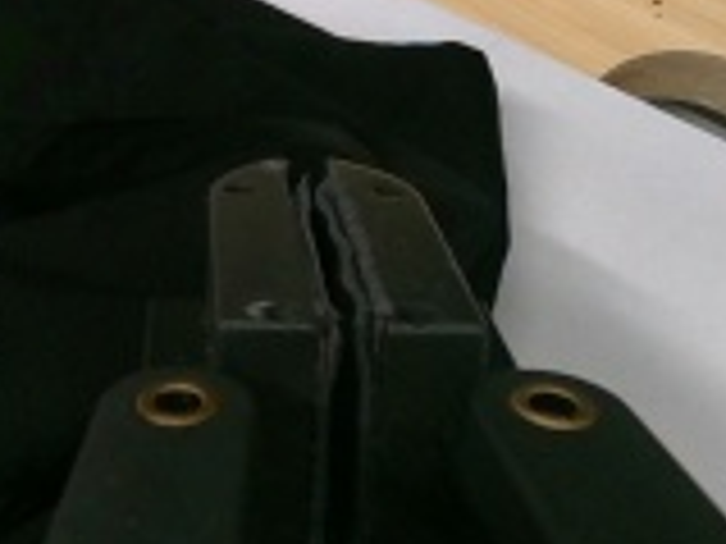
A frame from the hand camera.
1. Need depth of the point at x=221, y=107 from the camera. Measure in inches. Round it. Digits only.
7
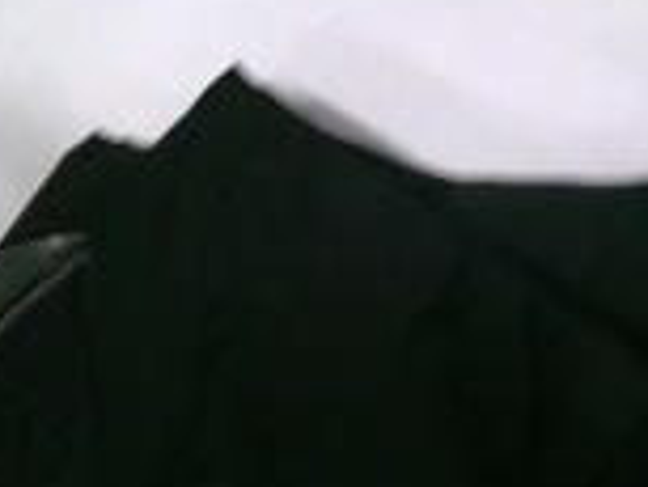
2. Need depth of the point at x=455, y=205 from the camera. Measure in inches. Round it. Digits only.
8
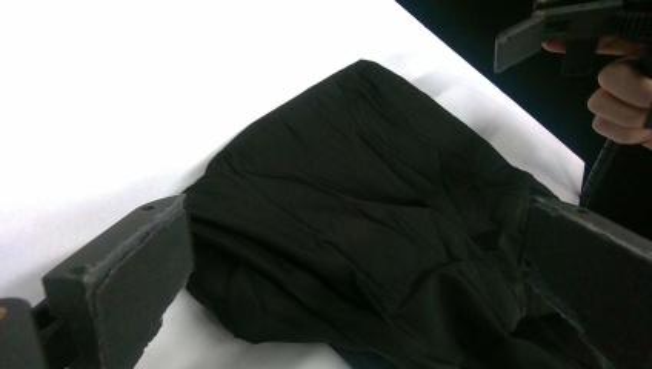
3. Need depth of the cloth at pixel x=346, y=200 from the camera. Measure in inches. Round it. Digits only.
7
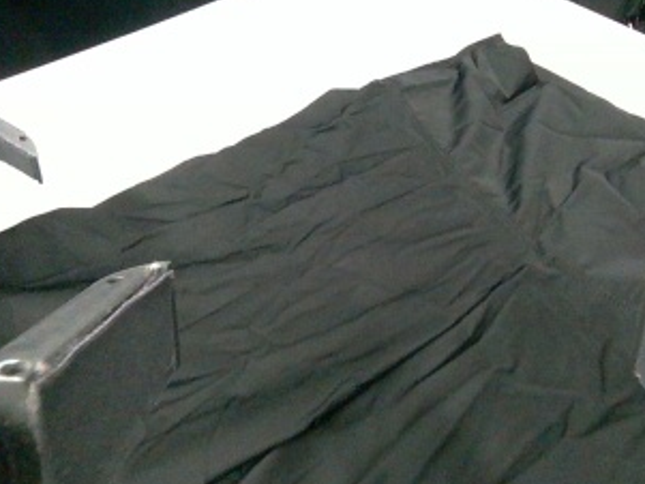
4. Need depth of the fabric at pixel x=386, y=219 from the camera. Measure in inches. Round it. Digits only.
10
